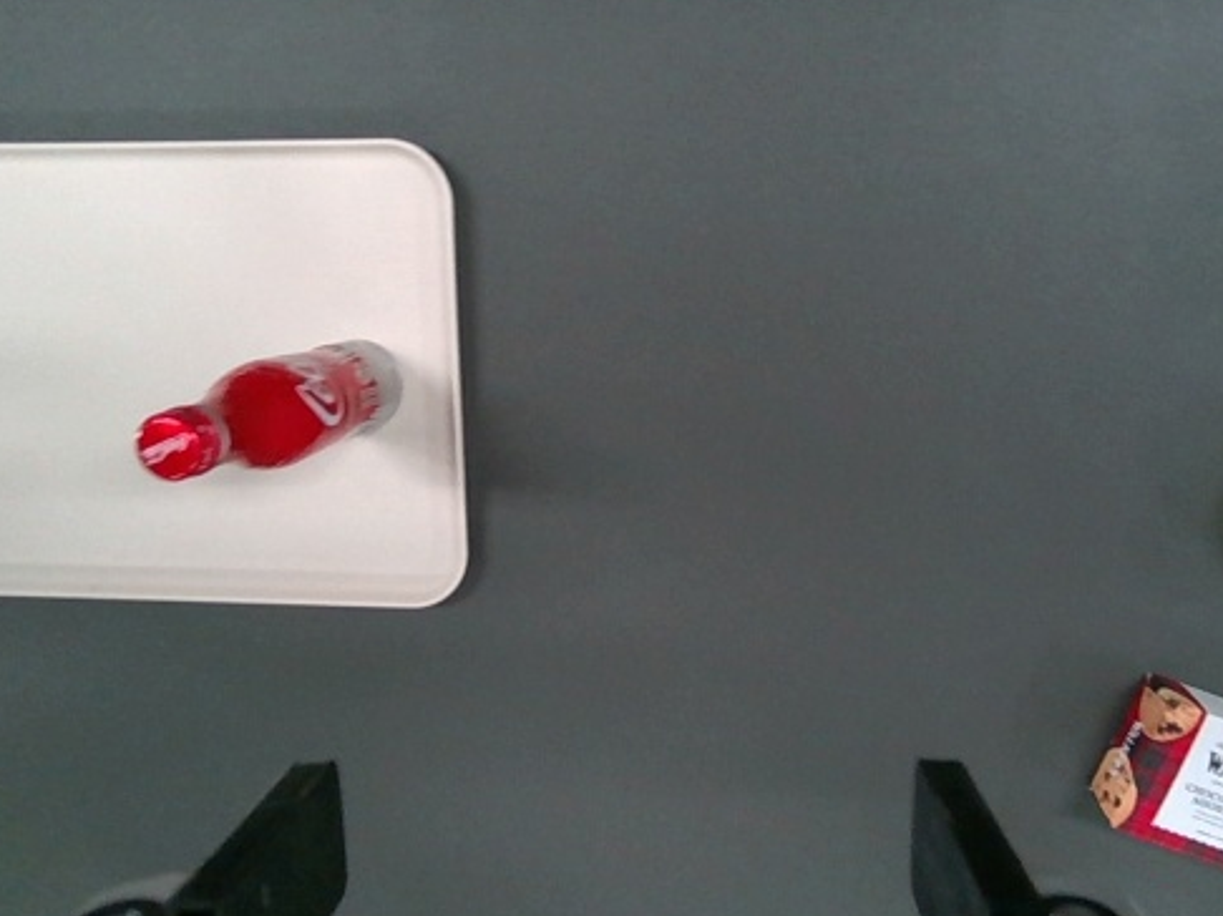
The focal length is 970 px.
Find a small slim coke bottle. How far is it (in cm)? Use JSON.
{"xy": [278, 408], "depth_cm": 43.4}
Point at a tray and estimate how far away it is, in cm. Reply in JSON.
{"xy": [59, 293], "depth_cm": 55.9}
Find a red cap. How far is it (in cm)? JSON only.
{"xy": [182, 439], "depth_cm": 39.1}
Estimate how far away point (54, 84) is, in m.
0.537
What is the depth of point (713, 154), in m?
0.523
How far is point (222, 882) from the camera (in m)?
0.107
